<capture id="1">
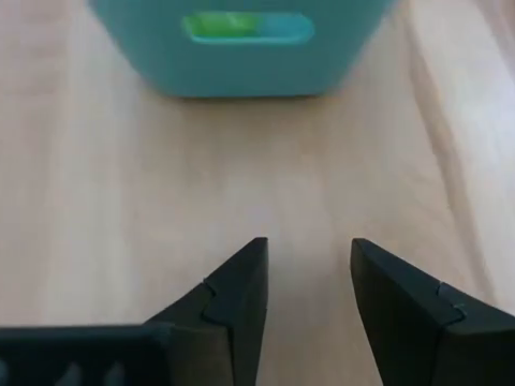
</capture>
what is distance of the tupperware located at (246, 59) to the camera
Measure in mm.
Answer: about 107mm
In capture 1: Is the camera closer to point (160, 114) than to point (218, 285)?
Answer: no
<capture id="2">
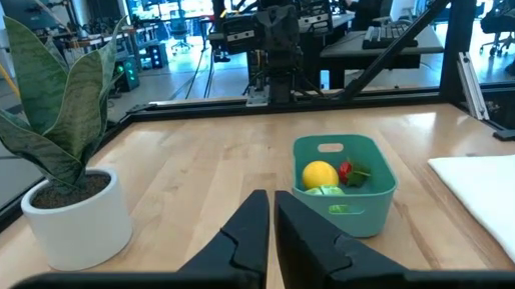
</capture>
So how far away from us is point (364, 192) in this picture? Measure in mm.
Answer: about 410mm
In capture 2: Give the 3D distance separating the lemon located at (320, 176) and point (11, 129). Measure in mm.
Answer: about 317mm
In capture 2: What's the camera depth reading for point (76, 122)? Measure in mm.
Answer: about 288mm
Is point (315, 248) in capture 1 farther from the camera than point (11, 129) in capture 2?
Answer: no
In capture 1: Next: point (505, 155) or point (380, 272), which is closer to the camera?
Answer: point (380, 272)
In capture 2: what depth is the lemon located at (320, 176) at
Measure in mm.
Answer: about 391mm
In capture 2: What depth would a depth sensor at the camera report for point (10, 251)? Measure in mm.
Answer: about 361mm
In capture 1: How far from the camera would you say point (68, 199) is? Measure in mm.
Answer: about 116mm
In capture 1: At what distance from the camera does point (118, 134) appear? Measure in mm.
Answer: about 126mm
